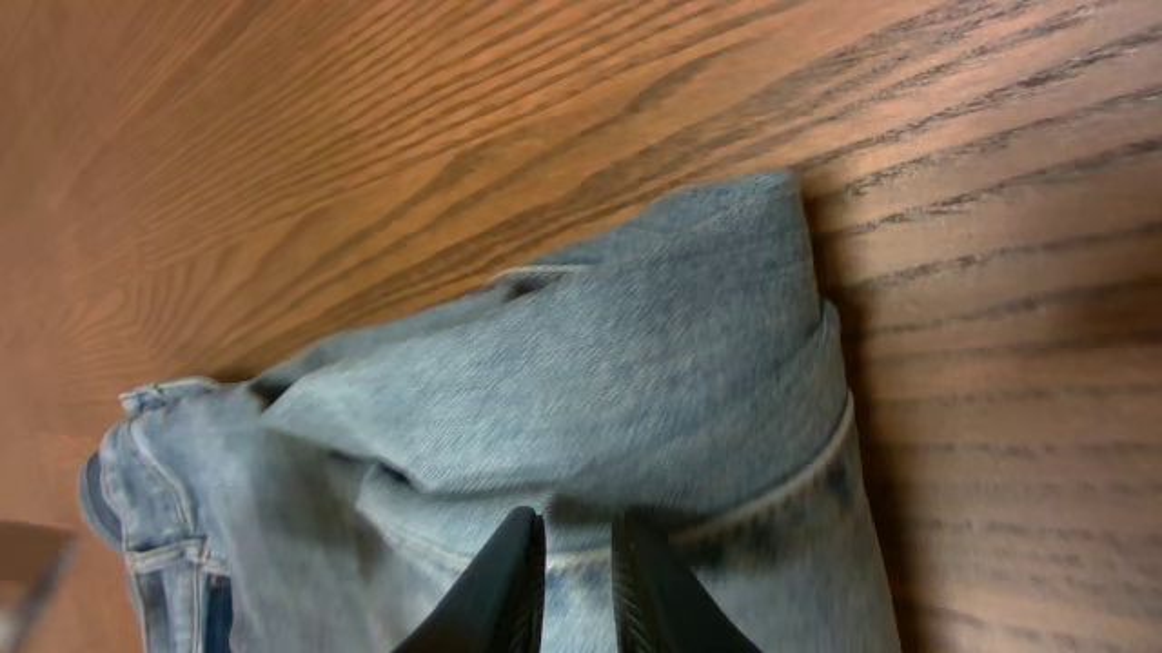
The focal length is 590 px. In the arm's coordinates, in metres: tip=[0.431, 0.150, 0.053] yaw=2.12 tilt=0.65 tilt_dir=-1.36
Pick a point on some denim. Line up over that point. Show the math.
Denim: pixel (600, 363)
Spot straight below the gripper: (650, 479)
Error right in the image ≈ -0.011 m
Error up in the image ≈ 0.022 m
Image right, in the arm's axes = (cos(yaw), sin(yaw)) = (cos(2.12), sin(2.12)) = (-0.522, 0.853)
Image up, in the arm's axes = (-sin(yaw), cos(yaw)) = (-0.853, -0.522)
Move = error right × image right + error up × image up = -0.011 × (-0.522, 0.853) + 0.022 × (-0.853, -0.522) = (-0.013, -0.021) m
Target = tip + move = (0.431, 0.150) + (-0.013, -0.021) = (0.418, 0.129) m
Distance to move = √((-0.013)² + (-0.021)²) = 0.025 m
Lined up before moving (within 0.02 m)? 0.025 ≥ 0.02, so no
